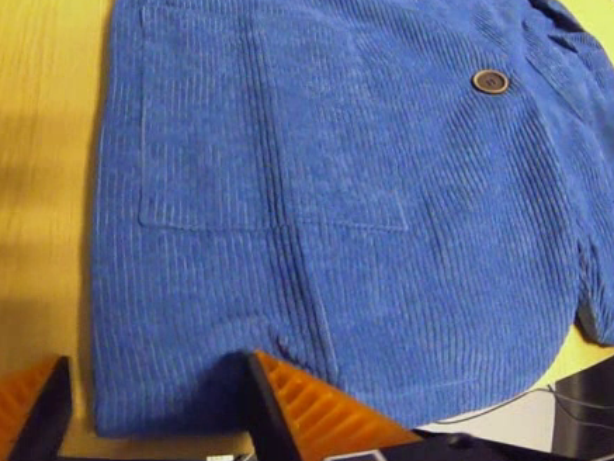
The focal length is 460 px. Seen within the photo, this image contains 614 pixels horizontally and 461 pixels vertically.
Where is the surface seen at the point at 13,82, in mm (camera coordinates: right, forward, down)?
(-130, 163, -80)

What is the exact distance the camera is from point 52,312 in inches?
5.36

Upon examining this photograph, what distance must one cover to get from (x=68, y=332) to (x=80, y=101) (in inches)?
4.45

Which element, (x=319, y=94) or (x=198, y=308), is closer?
(x=198, y=308)

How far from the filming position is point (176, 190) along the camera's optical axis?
0.543 ft

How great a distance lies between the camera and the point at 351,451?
0.096 m

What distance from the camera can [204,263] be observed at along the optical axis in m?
0.159

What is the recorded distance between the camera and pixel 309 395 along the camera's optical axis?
0.398 feet

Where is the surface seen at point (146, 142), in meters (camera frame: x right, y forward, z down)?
(-0.063, 0.169, -0.041)

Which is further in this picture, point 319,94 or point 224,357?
point 319,94

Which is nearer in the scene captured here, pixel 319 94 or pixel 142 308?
pixel 142 308

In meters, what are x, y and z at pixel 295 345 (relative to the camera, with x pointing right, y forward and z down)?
(-0.002, 0.158, 0.046)

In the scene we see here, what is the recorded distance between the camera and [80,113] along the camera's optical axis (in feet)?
0.551

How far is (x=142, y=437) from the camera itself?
130 millimetres

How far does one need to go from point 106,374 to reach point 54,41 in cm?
18.0

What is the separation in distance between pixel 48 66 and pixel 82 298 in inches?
5.03

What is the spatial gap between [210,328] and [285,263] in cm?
4.0

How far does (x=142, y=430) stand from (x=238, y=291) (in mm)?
65

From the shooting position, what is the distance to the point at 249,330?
6.09 inches

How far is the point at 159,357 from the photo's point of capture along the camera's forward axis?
139mm

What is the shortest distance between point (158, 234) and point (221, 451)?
0.094 metres
